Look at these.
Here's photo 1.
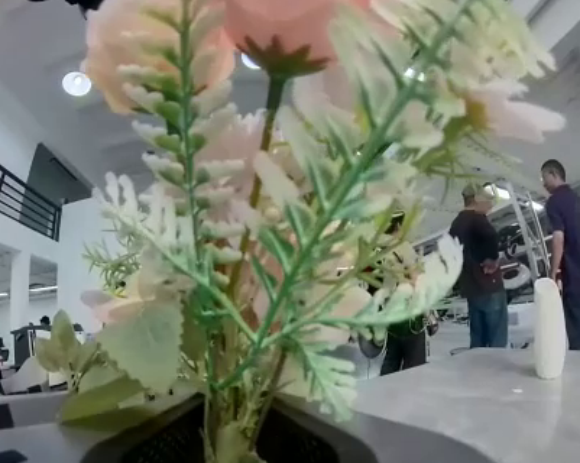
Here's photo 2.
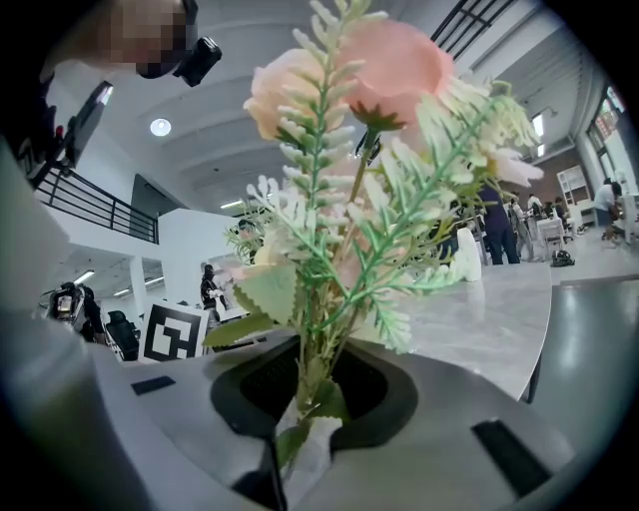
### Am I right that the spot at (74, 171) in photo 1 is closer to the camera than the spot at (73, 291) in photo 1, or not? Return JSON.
{"answer": false}

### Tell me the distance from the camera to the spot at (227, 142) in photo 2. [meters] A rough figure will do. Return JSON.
{"answer_m": 4.0}

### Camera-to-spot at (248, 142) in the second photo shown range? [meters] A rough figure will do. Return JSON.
{"answer_m": 4.4}

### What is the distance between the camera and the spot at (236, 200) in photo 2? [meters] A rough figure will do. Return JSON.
{"answer_m": 6.9}

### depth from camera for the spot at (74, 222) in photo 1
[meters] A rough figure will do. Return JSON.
{"answer_m": 3.0}

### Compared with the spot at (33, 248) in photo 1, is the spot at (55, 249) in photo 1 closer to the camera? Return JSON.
{"answer": false}

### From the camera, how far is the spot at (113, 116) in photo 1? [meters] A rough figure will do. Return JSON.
{"answer_m": 4.2}

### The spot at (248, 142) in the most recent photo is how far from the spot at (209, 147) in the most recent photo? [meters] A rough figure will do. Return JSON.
{"answer_m": 1.4}

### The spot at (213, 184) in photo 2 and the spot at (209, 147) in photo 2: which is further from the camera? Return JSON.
{"answer": "spot at (213, 184) in photo 2"}

